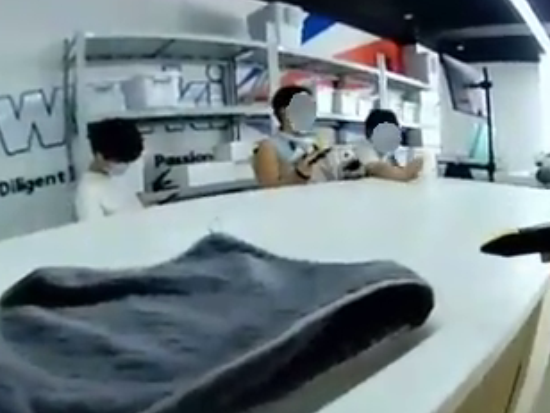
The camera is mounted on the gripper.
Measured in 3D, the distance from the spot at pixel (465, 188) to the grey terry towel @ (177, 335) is 156 centimetres.
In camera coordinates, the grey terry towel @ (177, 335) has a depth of 28 centimetres.
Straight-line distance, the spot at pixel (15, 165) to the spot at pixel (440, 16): 570 centimetres.
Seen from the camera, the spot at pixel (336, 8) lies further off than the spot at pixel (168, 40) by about 173 centimetres.
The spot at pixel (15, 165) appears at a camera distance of 244 centimetres.
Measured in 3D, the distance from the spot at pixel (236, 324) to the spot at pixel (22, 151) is 300 centimetres.
